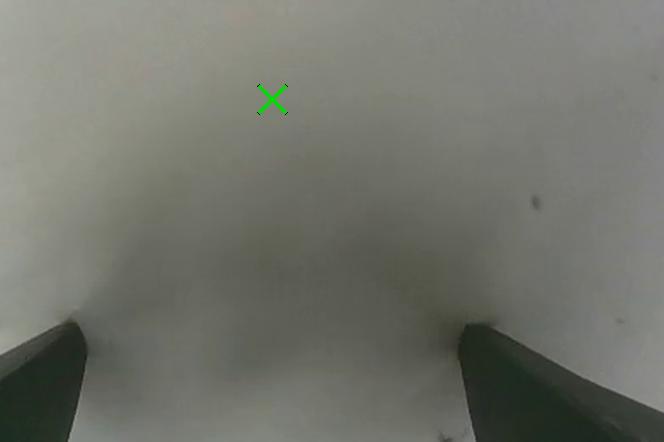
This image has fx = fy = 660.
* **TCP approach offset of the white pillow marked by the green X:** 2.5 cm
